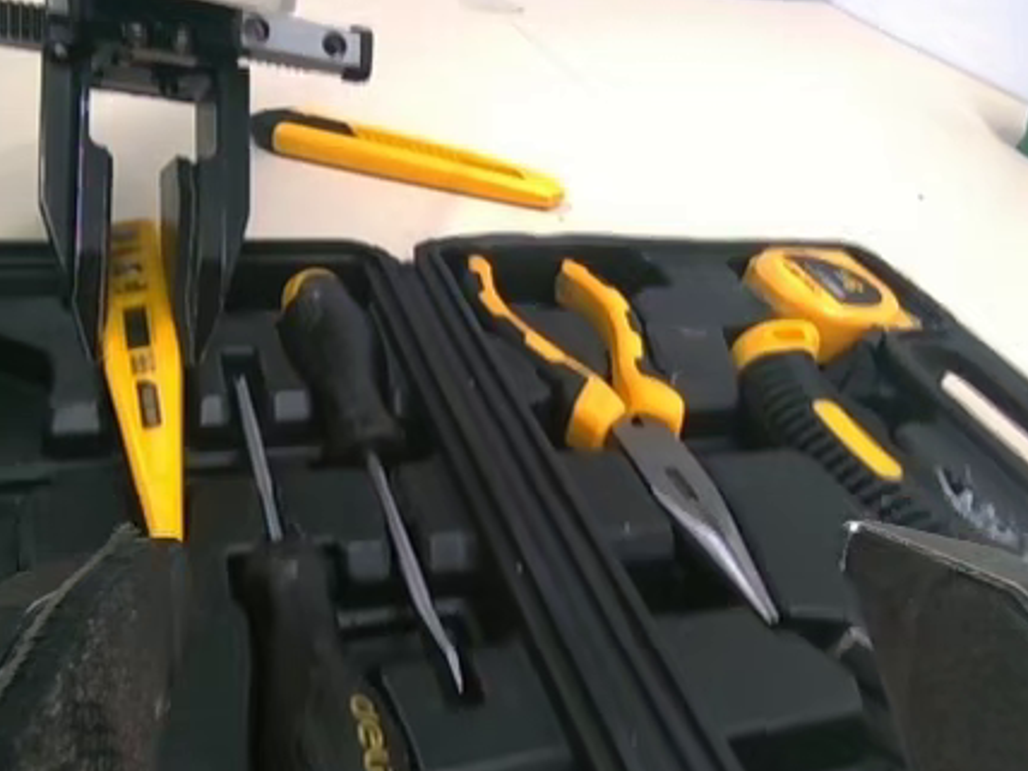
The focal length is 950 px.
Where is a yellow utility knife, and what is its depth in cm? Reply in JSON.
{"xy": [411, 162], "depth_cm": 42.1}
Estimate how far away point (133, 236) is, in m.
0.26
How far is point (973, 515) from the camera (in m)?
0.24
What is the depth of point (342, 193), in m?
0.41
